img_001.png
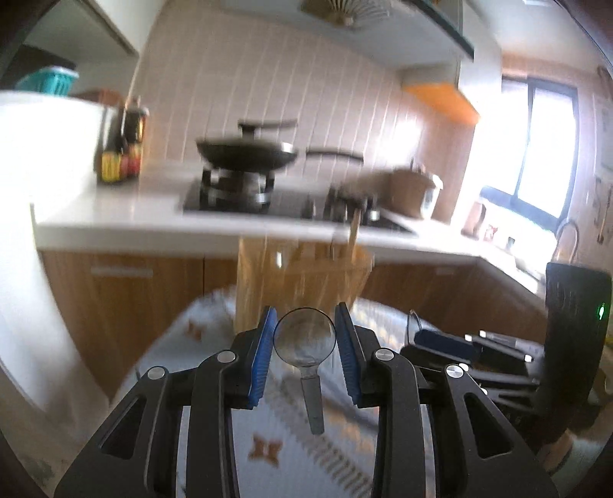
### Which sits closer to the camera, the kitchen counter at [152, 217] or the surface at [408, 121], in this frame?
the kitchen counter at [152, 217]

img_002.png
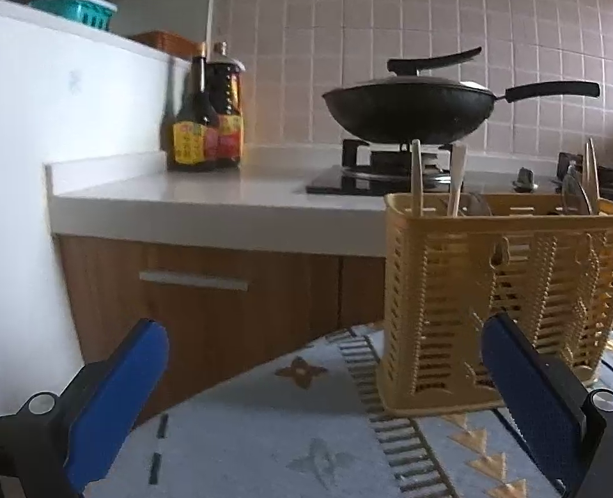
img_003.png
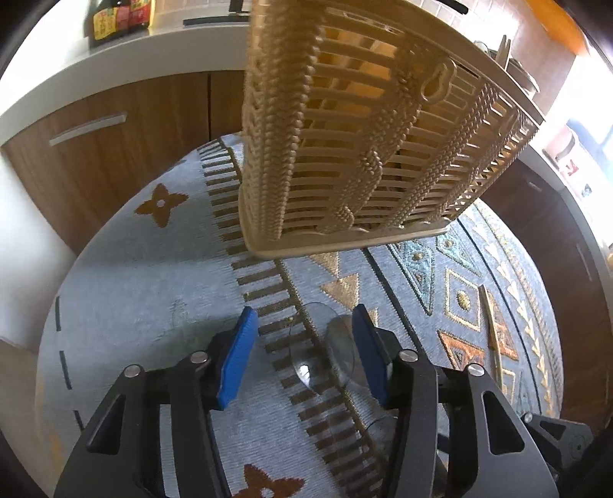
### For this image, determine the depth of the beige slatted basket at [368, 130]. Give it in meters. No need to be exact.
about 0.08 meters

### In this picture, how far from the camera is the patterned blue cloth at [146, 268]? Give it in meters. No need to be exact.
about 0.13 meters

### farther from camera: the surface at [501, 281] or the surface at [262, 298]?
the surface at [501, 281]

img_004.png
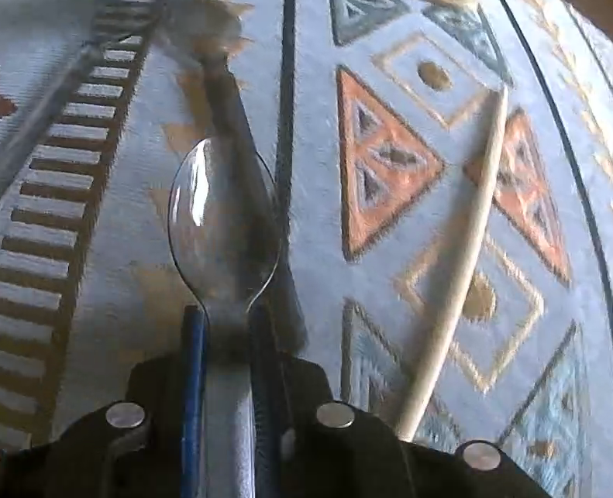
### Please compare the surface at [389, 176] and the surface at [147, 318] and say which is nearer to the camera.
the surface at [147, 318]

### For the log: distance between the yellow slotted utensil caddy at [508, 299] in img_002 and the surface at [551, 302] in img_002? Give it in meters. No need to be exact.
about 0.03 meters

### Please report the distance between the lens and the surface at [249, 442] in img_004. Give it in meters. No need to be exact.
about 0.11 meters

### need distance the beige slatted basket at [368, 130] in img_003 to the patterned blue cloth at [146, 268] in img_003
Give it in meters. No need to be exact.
about 0.15 meters

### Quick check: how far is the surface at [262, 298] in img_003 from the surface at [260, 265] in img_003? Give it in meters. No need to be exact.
about 0.02 meters

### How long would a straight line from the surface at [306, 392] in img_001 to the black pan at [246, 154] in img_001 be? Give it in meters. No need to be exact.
about 0.54 meters

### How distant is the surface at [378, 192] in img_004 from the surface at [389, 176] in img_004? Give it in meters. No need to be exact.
about 0.01 meters

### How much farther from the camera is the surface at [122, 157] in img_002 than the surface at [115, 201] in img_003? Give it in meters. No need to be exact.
0.33 meters

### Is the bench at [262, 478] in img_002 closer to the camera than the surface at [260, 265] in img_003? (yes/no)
no

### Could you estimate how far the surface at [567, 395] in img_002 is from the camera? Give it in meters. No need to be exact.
about 0.07 meters

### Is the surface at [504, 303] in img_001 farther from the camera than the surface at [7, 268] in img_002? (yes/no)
yes

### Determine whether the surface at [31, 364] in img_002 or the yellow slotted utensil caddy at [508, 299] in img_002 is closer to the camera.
the yellow slotted utensil caddy at [508, 299] in img_002

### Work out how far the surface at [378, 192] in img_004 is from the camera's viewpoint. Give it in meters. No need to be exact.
about 0.16 meters

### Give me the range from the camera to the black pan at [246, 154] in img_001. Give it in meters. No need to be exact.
about 0.53 meters

